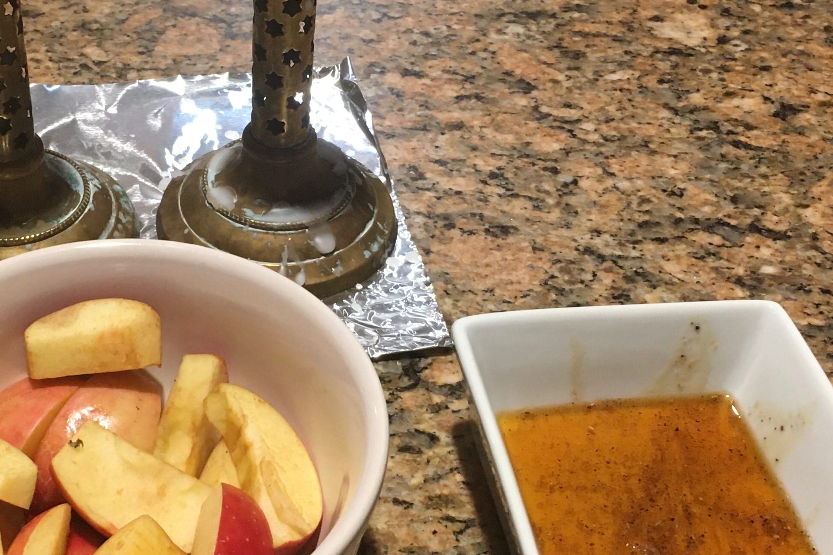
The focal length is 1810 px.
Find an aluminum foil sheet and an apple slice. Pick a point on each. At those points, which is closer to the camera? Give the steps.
Aluminum foil sheet: pixel (147, 168), depth ≈ 63.4 cm
Apple slice: pixel (269, 464), depth ≈ 47.3 cm
Depths: 47.3 < 63.4
Closer: apple slice
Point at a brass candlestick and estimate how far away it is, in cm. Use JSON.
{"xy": [279, 140], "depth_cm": 58.4}
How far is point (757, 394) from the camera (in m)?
0.53
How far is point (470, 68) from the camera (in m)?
0.69
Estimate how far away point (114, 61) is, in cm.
68.7
